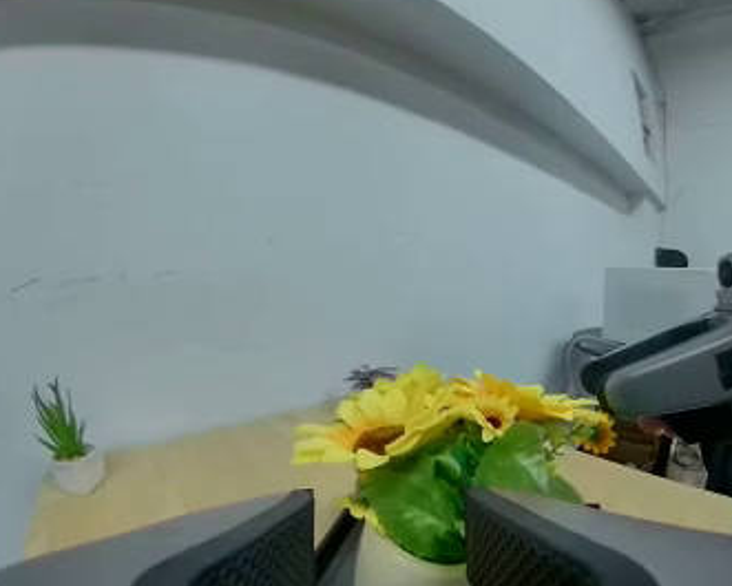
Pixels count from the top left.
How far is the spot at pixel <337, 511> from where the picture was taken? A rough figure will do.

12 inches

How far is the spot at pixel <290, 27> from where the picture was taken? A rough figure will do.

21 inches

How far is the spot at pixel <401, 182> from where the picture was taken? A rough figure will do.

27 inches

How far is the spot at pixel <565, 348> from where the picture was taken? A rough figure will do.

48 inches

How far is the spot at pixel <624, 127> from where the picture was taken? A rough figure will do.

50 inches

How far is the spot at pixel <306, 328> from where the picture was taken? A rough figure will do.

23 inches

